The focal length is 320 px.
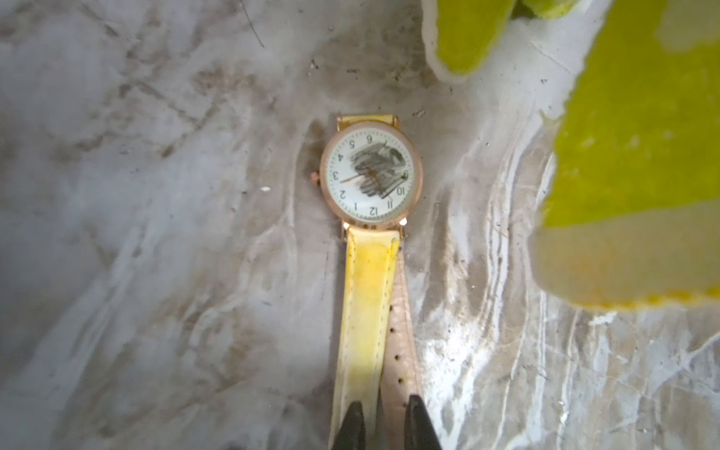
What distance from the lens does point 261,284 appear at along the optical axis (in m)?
0.094

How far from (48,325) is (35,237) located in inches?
0.82

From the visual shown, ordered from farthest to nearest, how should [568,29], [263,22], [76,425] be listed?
[568,29], [263,22], [76,425]

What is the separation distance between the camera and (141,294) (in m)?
0.088

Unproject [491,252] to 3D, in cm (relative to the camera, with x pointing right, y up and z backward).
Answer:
(4.7, -1.0, -11.2)

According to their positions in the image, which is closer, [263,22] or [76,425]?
[76,425]

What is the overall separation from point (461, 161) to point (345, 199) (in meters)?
0.046

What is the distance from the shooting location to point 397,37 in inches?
4.39

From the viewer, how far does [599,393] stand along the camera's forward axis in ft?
0.382

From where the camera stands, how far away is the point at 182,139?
9.4 centimetres

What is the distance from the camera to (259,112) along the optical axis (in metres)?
0.099

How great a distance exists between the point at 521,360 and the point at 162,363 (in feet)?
0.371

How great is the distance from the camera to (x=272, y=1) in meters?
0.104

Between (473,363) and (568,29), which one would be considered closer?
(473,363)

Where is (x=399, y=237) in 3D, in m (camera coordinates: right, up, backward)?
(0.013, -0.004, -0.101)

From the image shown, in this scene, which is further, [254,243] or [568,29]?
[568,29]

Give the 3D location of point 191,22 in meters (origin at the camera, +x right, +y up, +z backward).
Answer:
(-0.048, 0.055, -0.098)

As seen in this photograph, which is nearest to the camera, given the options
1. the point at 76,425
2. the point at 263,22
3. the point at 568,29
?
the point at 76,425

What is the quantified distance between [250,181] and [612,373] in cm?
14.9

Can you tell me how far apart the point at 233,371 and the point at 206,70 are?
0.081 metres

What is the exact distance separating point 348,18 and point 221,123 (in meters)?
0.053

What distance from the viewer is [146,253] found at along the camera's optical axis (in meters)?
0.089

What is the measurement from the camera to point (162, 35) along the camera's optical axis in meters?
0.096
